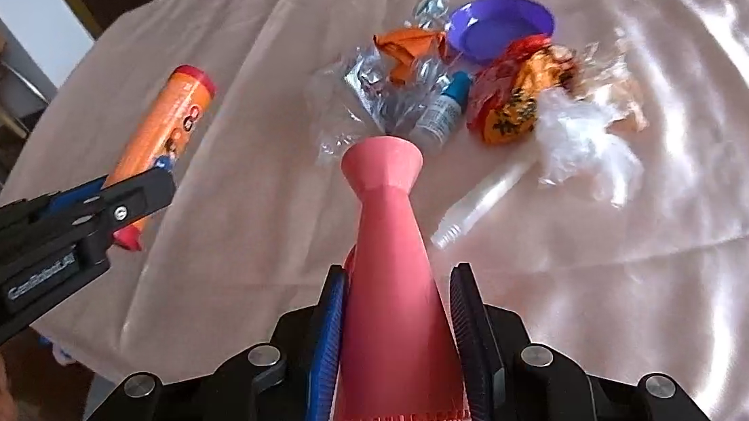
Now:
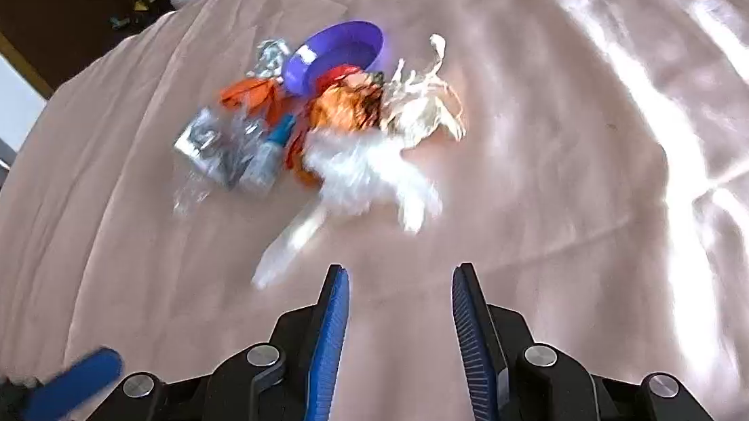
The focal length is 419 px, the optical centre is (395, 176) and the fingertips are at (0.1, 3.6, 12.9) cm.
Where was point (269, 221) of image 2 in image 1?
[439, 178]
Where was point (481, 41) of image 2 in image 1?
[643, 43]
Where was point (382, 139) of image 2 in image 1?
[595, 113]
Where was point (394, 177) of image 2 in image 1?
[603, 151]
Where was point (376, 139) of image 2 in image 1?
[590, 111]
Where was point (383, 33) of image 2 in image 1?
[552, 14]
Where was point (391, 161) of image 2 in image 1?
[603, 136]
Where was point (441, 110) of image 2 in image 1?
[629, 98]
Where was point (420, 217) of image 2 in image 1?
[623, 194]
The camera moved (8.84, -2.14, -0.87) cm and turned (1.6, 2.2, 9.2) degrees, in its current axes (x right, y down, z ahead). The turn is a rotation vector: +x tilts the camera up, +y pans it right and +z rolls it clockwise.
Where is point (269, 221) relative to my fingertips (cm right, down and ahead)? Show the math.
Match in image 1: (439, 178)
Lens distortion: small
With the camera's turn undone = (439, 178) rotated by (-1.6, -2.2, -9.2) degrees = (424, 184)
Shift in x = 424 − 269 = 155 px
Pixels from centre = 424 − 395 = 29 px
Depth = (focal length × move right − pixels from centre × move ahead) ÷ shift = (419 × 8.84 − 29 × (-0.87)) ÷ 155 = (3703.96 − (-25.23)) ÷ 155 = 3729.19 ÷ 155 = 24.1 cm
Right of the camera ≈ -7.6 cm
Down from the camera ≈ 2.7 cm
Offset = (right, down, depth) − fingertips = (-7.6, 2.7, 24.1) − (0.1, 3.6, 12.9) = (-7.7, -0.9, 11.2) cm
Would the fingertips close on that exact spot? no
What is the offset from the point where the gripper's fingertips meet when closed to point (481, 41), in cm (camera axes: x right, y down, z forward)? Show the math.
Match in image 1: (643, 43)
Lens distortion: too large to triangulate
Depth ≈ 25.8 cm
Right of the camera ≈ 5.6 cm
Down from the camera ≈ -8.8 cm
Offset = (right, down, depth) − fingertips = (5.6, -8.8, 25.8) − (0.1, 3.6, 12.9) = (5.5, -12.4, 12.9) cm
Would the fingertips close on that exact spot? no
